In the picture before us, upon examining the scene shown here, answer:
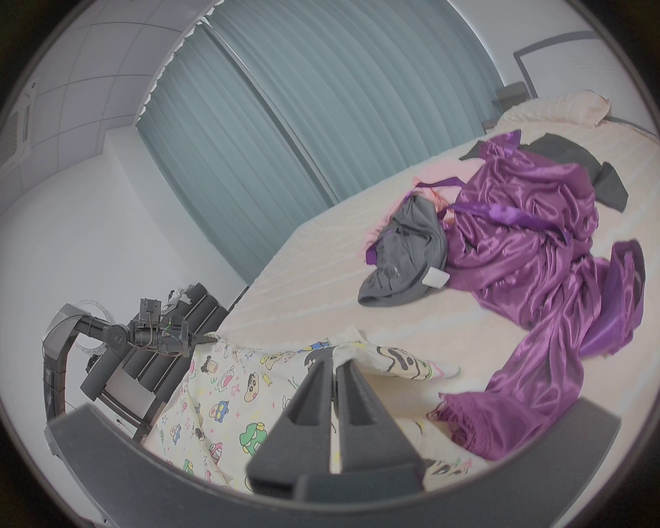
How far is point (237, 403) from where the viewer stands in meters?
0.21

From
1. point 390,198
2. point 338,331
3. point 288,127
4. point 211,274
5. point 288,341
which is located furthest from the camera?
point 211,274

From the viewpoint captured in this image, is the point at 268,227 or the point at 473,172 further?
the point at 268,227

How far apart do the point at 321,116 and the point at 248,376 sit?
155.1 centimetres

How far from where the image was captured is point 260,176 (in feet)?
4.84

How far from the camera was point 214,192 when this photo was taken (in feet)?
5.34

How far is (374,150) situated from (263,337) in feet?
4.58

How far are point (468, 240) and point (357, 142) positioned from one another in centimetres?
133.6

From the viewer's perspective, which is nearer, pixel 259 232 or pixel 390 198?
pixel 390 198

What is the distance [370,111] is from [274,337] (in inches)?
58.61

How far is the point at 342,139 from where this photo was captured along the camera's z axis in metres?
1.18

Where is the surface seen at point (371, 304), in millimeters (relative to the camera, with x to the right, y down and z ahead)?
(62, 59, 253)

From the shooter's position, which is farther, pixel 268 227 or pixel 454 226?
pixel 268 227

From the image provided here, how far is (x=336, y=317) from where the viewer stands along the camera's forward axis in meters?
0.28

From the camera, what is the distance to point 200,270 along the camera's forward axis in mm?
1783

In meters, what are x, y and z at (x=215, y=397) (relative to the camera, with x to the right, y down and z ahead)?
(-0.210, 0.246, 0.244)

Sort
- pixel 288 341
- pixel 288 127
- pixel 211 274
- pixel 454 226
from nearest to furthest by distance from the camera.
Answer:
pixel 454 226
pixel 288 341
pixel 288 127
pixel 211 274

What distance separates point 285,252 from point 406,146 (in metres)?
1.17

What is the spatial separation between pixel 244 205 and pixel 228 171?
0.38 metres

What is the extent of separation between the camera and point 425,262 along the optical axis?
0.20 metres

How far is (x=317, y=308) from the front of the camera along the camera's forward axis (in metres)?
0.33

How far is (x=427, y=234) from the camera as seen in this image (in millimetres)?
217

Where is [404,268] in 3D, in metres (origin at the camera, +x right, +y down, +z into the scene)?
(0.101, 0.007, 0.227)
